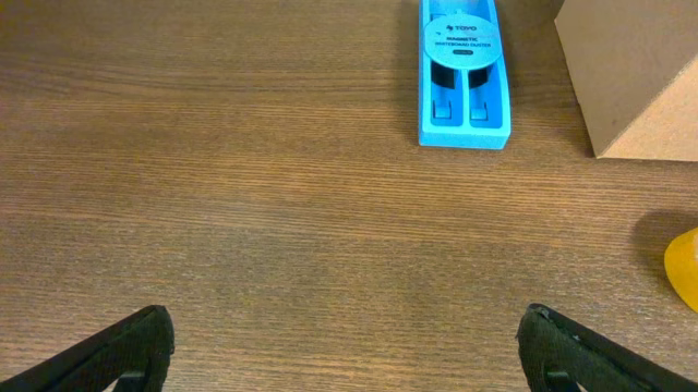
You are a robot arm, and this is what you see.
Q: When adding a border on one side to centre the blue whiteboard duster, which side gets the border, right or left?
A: Right
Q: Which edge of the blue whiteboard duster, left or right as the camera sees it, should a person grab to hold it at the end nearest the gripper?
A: Left
